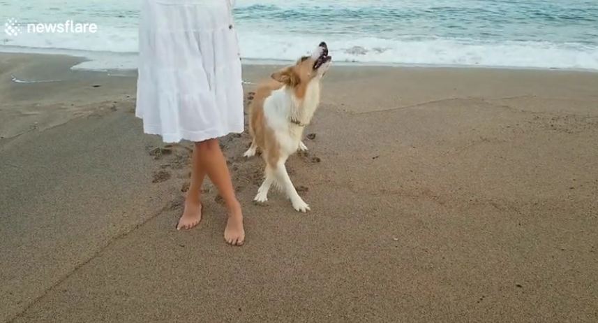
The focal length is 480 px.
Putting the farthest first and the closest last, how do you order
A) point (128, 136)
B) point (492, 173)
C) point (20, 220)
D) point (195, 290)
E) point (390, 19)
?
point (390, 19) > point (128, 136) > point (492, 173) > point (20, 220) > point (195, 290)

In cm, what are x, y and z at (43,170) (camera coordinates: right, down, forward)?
(-188, 7, 354)

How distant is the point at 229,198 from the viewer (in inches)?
112

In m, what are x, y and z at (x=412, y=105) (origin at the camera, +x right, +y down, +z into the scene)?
(1.15, -0.56, 4.89)

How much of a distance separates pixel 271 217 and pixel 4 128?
280 cm

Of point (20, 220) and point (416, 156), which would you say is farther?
point (416, 156)

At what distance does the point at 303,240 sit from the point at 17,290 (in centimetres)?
147

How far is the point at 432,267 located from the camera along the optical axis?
98.4 inches

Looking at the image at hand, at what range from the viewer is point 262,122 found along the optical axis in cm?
327

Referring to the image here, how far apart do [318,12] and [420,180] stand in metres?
8.09

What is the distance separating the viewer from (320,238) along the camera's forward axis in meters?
2.79

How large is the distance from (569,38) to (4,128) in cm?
834

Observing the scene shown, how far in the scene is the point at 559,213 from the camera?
9.69 ft

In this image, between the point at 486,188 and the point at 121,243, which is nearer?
the point at 121,243

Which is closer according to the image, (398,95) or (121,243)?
(121,243)

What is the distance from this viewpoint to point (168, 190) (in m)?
3.31

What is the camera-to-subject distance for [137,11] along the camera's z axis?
11.3 metres

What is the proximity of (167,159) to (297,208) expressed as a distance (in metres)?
1.23

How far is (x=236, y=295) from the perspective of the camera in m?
2.33

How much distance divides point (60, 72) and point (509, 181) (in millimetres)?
5657

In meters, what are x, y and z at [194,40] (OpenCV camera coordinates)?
(-0.51, -0.59, 2.33)

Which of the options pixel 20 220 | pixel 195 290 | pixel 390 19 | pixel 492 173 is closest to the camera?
pixel 195 290

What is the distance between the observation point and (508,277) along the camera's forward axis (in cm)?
240
